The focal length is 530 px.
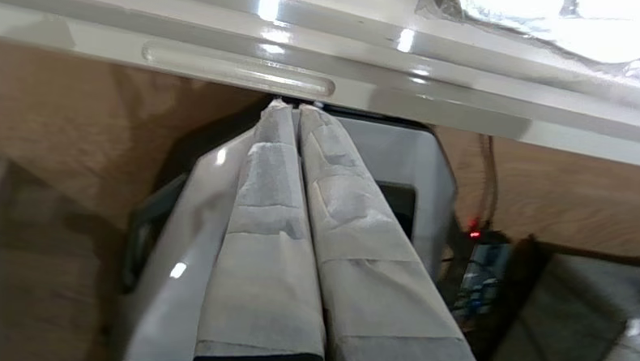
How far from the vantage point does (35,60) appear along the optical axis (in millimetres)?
805

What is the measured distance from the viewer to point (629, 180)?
1.368 m

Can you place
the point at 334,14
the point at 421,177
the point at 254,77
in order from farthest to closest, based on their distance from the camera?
the point at 421,177
the point at 334,14
the point at 254,77

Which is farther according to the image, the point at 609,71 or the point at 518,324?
the point at 518,324

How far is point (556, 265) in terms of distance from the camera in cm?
124.8

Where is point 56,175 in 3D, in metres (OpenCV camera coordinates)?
(-0.484, -0.008, 0.912)

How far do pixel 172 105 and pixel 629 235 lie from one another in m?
1.220

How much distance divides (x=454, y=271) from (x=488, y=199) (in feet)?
0.601

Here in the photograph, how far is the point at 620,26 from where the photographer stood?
597 millimetres

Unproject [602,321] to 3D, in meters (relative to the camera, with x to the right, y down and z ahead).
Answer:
(0.545, 0.274, 1.127)

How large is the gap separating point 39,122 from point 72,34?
0.687m

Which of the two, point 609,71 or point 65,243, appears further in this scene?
point 65,243

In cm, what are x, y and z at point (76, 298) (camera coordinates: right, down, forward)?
(-50.8, 24.7, 105.5)

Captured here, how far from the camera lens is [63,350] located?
1.107 meters

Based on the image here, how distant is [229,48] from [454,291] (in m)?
1.104

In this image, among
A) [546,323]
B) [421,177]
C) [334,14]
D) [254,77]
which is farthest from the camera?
[546,323]

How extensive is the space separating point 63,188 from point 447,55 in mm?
718

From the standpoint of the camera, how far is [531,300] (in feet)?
4.232

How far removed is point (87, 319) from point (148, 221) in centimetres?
47.7

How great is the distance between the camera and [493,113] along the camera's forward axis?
391 millimetres

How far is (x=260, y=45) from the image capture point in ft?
1.105

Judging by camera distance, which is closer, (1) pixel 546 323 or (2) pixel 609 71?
(2) pixel 609 71

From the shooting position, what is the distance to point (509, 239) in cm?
129.8
